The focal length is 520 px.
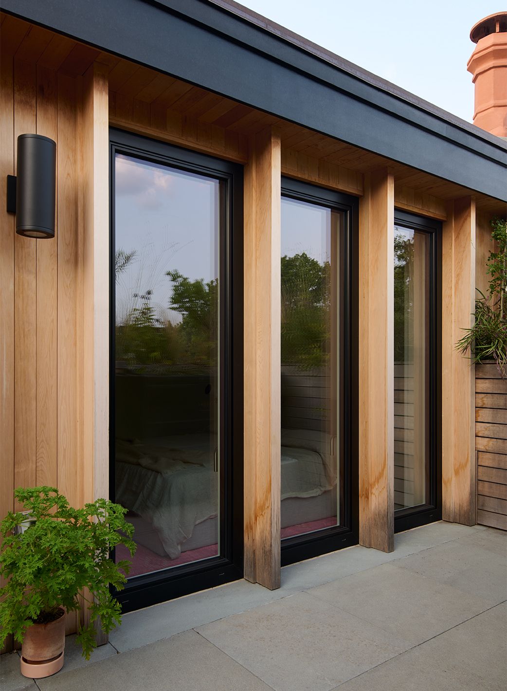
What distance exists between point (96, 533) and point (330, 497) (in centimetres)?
189

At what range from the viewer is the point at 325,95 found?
115 inches

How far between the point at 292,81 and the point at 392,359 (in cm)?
185

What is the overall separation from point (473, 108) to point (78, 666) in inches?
226

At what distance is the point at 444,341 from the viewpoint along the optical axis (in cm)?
421

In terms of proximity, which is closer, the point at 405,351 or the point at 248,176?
the point at 248,176

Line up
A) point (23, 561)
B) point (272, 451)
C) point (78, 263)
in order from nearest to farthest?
1. point (23, 561)
2. point (78, 263)
3. point (272, 451)

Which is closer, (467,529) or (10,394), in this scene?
(10,394)

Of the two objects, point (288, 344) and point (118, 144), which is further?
point (288, 344)

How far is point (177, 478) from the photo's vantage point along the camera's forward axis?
2.82 metres

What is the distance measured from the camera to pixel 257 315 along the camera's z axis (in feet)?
9.69

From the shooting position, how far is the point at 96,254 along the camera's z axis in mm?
2262

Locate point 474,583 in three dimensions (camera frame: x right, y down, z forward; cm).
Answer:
(126, 135, 297)

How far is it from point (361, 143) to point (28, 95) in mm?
1824

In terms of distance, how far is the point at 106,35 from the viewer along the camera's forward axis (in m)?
2.12

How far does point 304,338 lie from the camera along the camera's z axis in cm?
343

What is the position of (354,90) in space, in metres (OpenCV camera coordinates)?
(0.58, -1.47, 3.03)

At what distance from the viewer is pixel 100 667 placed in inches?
82.3

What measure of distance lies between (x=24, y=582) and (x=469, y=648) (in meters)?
1.86

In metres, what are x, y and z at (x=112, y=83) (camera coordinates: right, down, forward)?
(-0.65, -1.22, 2.43)

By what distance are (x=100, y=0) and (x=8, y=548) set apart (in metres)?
2.23

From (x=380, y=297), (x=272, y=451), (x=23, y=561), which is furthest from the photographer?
(x=380, y=297)

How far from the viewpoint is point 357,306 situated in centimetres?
367
